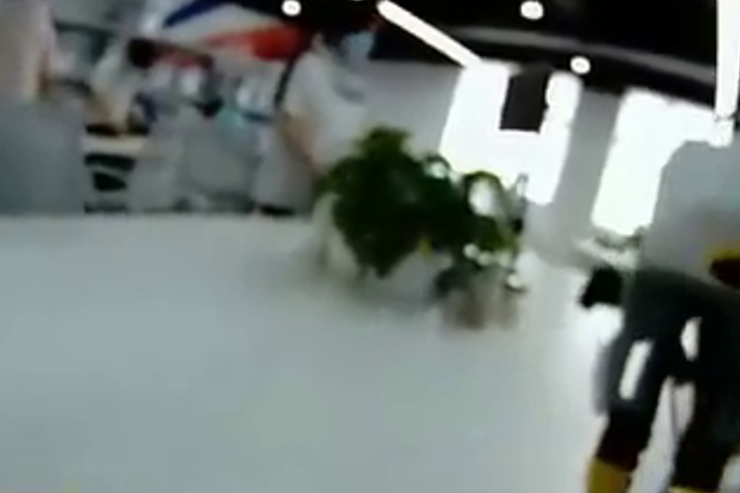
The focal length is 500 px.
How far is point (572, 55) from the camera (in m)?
4.638
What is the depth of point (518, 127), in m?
2.203
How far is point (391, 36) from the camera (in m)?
5.990
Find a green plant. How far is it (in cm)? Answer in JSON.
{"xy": [400, 200], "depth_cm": 79.8}
